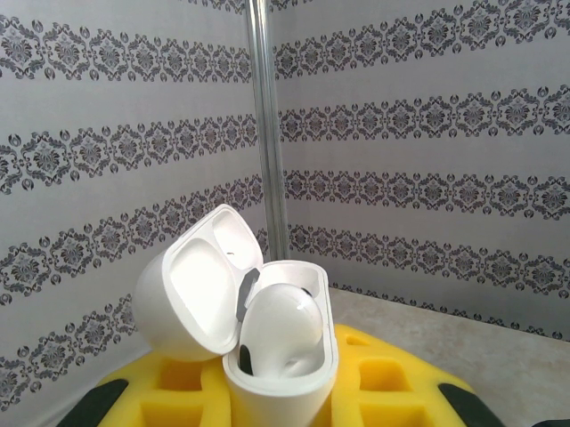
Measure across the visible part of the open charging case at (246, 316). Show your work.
Physical size ≈ 3.8 cm
Edges: (165, 251), (333, 385)
Apparent size = √((333 - 165)² + (385 - 251)²) = 215 px
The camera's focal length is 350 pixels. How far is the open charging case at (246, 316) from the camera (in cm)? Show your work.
Depth = focal length · physical size / apparent size = 350 · 3.8 / 215 = 6.2 cm
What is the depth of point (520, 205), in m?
0.569
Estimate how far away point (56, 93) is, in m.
0.461
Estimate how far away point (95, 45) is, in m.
0.496
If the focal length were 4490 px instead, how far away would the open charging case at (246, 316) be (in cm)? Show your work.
Depth = focal length · physical size / apparent size = 4490 · 3.8 / 215 = 79.4 cm
